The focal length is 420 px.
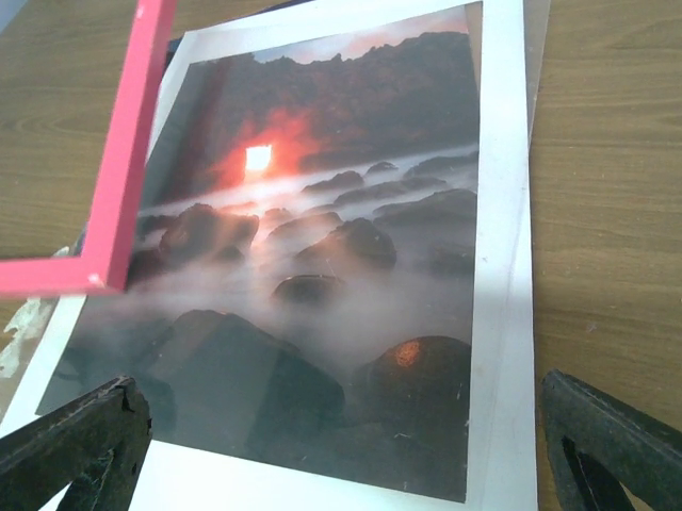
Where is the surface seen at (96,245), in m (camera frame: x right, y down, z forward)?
(-0.156, -0.008, 0.262)

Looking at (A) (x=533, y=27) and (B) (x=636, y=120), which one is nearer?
(B) (x=636, y=120)

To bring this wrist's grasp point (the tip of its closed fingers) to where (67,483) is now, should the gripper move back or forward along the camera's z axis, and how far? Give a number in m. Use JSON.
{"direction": "back", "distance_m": 0.024}

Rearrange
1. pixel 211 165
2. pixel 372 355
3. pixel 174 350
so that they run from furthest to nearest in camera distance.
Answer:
1. pixel 211 165
2. pixel 174 350
3. pixel 372 355

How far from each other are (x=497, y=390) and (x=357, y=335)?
0.068m

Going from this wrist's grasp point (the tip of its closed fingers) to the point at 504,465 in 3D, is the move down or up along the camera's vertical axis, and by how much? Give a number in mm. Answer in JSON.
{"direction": "down", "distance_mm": 49}

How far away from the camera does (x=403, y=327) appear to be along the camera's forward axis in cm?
20.2

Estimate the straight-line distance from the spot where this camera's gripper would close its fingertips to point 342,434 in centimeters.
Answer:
10.4

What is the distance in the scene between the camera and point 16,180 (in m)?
0.398

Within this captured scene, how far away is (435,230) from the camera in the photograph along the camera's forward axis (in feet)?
0.719

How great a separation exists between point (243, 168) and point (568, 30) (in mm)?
225

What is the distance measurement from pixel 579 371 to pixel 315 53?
28.2 centimetres

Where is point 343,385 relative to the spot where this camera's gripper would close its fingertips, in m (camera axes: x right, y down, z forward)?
(0.000, 0.028, 0.103)

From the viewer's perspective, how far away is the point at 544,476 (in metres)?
0.159

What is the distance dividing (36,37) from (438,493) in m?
0.706

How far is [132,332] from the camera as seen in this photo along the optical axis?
0.847ft

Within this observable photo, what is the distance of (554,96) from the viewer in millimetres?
234

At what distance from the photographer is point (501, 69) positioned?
0.253 meters

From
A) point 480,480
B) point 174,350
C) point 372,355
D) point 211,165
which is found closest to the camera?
point 480,480

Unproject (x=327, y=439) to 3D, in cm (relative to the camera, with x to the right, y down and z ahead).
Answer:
(-0.7, 8.3, 19.0)

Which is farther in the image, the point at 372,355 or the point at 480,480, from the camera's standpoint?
the point at 372,355

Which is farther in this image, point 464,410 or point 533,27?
point 533,27

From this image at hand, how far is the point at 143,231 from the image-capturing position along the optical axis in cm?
29.7

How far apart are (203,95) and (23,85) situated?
0.308 m

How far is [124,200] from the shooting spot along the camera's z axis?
0.271 meters

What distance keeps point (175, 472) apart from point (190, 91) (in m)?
0.299

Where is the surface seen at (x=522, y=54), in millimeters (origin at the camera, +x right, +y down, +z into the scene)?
(110, -124, 253)
